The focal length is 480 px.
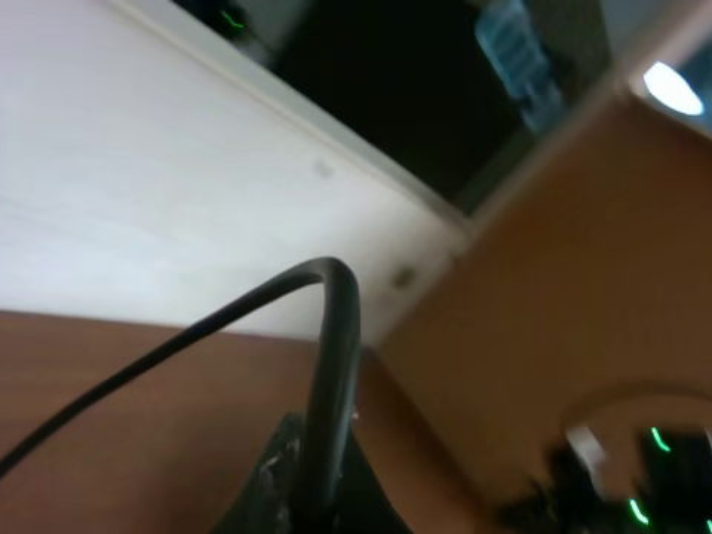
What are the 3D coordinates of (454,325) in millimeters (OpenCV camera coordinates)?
(221, 133, 1109)

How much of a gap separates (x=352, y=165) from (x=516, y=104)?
40.3cm

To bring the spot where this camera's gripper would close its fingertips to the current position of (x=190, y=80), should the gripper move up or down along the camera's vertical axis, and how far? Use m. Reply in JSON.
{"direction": "up", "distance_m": 0.224}

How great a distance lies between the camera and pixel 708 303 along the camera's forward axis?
0.87 m

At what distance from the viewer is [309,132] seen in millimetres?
620

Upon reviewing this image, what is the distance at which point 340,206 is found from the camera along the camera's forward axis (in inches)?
30.03

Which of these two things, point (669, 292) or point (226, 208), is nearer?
point (226, 208)

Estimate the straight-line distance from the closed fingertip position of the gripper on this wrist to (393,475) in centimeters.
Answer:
81.9

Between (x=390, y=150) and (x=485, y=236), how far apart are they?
1.311 feet

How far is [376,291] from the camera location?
3.377 ft

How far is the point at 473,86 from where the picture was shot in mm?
821

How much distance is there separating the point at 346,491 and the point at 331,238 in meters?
0.75

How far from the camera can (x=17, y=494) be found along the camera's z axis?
399mm

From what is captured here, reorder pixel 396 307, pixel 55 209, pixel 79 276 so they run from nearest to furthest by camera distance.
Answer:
pixel 55 209 → pixel 79 276 → pixel 396 307

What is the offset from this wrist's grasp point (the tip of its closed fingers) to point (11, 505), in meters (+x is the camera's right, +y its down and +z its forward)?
(-0.290, 0.172, 0.296)

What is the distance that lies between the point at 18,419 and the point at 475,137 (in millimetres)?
831

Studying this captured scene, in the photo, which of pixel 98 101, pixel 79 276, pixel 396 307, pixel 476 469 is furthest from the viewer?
pixel 396 307

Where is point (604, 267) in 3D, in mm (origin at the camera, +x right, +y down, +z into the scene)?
(482, 2, 971)

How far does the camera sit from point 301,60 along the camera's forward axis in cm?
60.0

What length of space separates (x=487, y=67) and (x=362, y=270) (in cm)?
41.4

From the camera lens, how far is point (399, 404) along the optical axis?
1078 millimetres

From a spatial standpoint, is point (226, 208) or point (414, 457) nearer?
point (226, 208)

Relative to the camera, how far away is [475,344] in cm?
107.6

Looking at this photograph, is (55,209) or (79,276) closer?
(55,209)

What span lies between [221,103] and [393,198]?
0.38 meters

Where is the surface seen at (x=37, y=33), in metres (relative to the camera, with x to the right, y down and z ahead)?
(-0.261, -0.192, 0.374)

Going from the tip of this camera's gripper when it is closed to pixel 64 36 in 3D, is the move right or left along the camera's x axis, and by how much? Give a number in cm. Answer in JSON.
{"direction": "left", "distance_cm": 23.8}
